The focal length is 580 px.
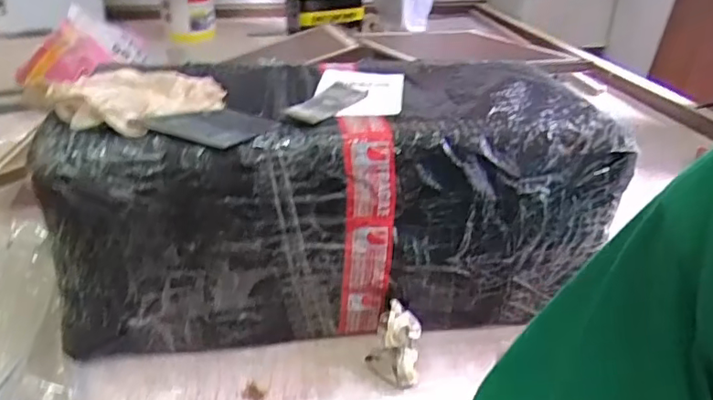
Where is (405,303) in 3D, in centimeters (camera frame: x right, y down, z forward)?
(5.4, 11.4, 63.7)

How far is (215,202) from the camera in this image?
1.773 ft

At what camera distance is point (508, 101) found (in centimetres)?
64.0

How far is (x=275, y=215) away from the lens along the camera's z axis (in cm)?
55.9

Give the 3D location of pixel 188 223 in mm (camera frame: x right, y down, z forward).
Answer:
(-158, 22, 546)

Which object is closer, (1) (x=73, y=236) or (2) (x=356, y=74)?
(1) (x=73, y=236)

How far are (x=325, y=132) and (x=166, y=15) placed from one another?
1701mm

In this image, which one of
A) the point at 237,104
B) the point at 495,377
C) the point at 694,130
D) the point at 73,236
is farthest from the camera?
the point at 694,130

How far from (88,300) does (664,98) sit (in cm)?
131.6

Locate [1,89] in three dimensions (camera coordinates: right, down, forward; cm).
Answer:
(-84.7, -26.3, 138.3)

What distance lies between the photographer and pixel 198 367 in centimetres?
62.5

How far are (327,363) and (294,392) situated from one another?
54 mm

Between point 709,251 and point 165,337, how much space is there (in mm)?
533

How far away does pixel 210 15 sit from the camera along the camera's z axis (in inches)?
79.64

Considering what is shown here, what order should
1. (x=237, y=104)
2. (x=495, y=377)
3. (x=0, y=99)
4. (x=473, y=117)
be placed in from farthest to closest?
(x=0, y=99) > (x=237, y=104) > (x=473, y=117) > (x=495, y=377)

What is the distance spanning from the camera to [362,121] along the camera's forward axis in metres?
0.605

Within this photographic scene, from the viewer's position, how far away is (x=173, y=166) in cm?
53.1

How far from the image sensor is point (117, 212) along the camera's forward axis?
53.1 centimetres

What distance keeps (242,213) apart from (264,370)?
0.186 m

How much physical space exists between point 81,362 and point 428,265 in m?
0.384

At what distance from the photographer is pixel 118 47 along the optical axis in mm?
1345

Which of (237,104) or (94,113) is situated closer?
(94,113)

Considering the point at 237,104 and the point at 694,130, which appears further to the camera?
the point at 694,130
